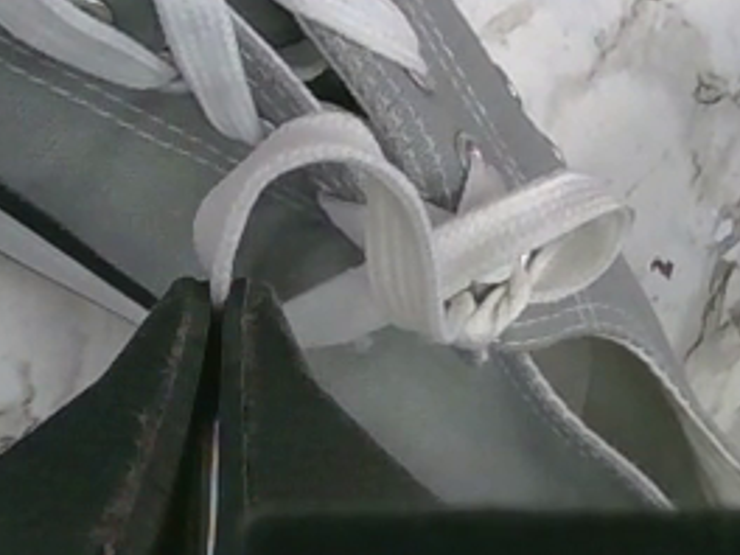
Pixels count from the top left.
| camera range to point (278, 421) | 0.097 m |
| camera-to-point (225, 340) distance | 0.121 m |
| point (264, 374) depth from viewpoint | 0.109 m |
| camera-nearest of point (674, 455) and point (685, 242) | point (674, 455) |
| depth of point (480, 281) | 0.179 m |
